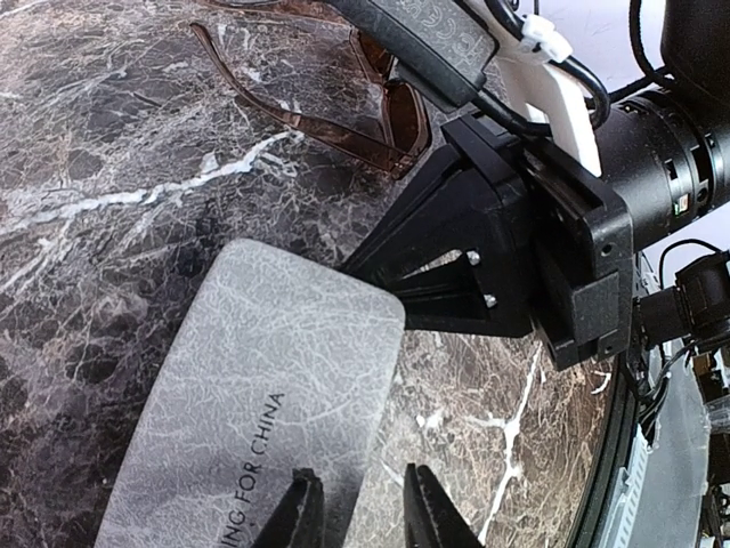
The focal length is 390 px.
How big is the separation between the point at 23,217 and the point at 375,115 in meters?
0.217

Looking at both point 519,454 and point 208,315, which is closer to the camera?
point 208,315

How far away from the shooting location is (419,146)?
0.733 feet

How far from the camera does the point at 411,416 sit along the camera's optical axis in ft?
0.598

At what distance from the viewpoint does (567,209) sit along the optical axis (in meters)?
0.091

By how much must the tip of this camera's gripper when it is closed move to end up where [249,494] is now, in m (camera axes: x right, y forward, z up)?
(-0.031, -0.002, -0.004)

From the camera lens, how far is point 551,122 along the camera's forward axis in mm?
103

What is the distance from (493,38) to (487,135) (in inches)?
1.91

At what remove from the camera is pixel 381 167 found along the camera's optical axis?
230 mm

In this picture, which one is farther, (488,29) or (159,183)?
(159,183)

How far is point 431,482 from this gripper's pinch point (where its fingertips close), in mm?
21

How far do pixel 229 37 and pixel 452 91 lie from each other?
186 mm

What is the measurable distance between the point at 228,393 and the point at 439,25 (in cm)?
11.0

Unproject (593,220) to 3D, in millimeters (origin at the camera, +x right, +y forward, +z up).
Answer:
(58, 82, 13)

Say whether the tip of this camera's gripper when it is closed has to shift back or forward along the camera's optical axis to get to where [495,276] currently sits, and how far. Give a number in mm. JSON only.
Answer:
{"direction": "forward", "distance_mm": 31}

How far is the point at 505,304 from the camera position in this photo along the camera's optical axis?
0.430 ft

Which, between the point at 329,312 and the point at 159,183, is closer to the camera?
the point at 329,312

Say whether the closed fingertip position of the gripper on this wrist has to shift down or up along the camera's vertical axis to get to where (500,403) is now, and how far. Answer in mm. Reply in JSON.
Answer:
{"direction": "down", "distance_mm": 24}

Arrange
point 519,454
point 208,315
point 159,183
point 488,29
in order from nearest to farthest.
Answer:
point 488,29 → point 208,315 → point 159,183 → point 519,454

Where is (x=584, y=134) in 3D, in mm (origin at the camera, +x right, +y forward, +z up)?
(64, 91, 39)

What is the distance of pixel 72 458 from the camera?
10.0cm

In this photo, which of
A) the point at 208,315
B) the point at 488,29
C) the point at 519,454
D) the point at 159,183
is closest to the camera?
the point at 488,29

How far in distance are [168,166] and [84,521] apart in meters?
0.149

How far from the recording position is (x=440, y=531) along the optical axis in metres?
0.062

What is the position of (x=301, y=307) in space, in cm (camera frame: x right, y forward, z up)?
(-1.6, 11.8, -1.0)

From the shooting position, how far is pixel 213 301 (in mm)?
111

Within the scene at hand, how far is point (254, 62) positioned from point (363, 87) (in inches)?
3.24
